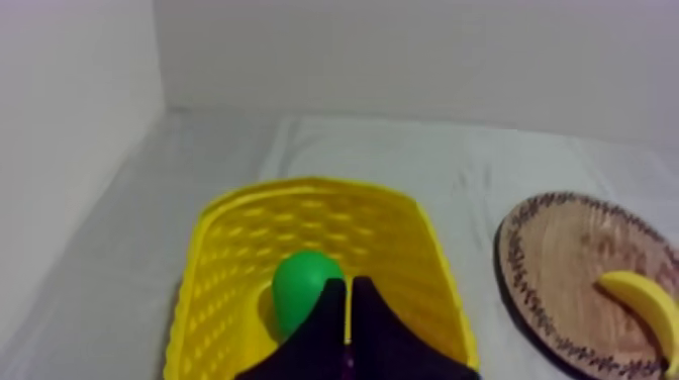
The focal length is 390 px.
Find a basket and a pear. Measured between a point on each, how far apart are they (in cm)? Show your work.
Basket: pixel (227, 217), depth: about 31.7 cm
Pear: pixel (301, 289), depth: about 30.3 cm
Gap across the image: about 8.4 cm
Depth gap = 31.7 - 30.3 = 1.4 cm
Distance = sqrt(gap across the image^2 + depth gap^2) = sqrt(8.4^2 + 1.4^2) = 8.5 cm
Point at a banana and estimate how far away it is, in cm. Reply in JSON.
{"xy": [647, 304], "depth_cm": 31.8}
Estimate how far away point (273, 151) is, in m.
0.594
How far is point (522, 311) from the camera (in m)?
0.341
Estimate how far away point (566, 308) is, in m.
0.347
